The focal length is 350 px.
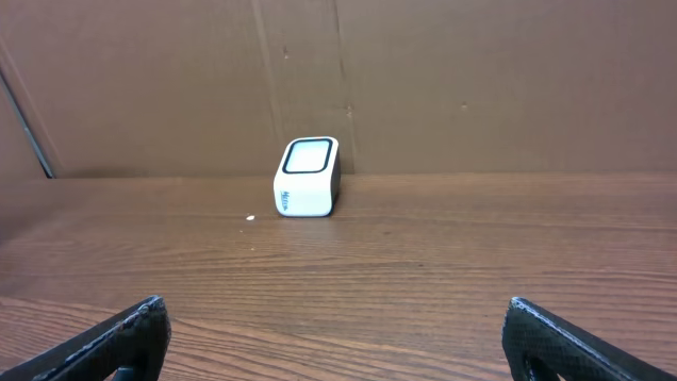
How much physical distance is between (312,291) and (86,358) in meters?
0.327

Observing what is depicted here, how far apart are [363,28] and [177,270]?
0.454 metres

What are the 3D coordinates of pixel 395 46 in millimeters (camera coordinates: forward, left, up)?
(549, -91, 230)

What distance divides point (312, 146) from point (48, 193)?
673 millimetres

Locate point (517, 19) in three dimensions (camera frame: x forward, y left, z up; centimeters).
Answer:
(48.9, -25.5, 24.3)

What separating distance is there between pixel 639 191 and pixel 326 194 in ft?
1.447

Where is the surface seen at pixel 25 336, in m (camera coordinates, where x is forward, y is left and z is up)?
(0.369, 0.341, -0.159)

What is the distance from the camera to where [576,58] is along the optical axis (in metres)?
0.491

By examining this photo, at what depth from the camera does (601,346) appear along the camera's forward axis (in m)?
0.066

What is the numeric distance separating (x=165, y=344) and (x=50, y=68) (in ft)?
3.125

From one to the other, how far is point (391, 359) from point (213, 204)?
1.439 feet

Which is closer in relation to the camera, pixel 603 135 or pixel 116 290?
pixel 116 290

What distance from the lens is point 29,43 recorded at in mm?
746

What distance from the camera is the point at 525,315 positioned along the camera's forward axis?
0.278 ft

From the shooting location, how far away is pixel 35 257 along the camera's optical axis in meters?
0.524

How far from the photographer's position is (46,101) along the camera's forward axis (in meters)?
0.808

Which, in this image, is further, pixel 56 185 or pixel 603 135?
pixel 56 185

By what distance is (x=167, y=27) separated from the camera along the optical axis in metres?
0.639

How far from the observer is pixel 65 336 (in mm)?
361

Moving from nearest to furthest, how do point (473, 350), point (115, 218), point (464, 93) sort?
point (473, 350) → point (464, 93) → point (115, 218)

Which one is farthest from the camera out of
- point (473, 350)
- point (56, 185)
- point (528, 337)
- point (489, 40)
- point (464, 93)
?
point (56, 185)

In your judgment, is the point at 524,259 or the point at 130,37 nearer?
the point at 524,259

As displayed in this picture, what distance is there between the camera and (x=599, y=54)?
18.98 inches
